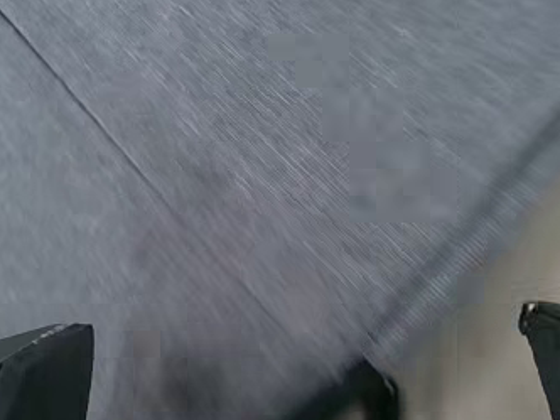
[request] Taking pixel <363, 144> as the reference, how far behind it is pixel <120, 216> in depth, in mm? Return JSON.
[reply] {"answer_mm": 26}
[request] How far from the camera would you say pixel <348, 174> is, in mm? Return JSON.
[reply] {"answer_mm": 99}
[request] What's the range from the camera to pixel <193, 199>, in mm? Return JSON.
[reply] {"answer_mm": 115}
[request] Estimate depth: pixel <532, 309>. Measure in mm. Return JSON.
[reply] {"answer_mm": 98}
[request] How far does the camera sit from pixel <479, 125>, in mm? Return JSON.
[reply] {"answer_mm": 99}
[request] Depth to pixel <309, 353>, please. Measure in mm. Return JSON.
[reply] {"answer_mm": 103}
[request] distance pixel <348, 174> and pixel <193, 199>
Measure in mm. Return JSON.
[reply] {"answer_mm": 30}
